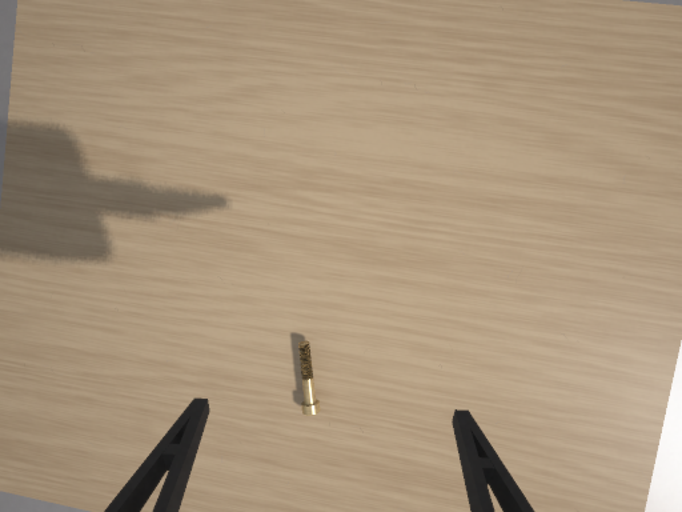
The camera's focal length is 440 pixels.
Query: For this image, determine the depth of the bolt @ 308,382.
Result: approximately 22.3 cm
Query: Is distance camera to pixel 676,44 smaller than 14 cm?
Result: nope
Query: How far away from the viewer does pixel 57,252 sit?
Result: approximately 24.1 cm
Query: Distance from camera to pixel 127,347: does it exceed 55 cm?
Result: nope
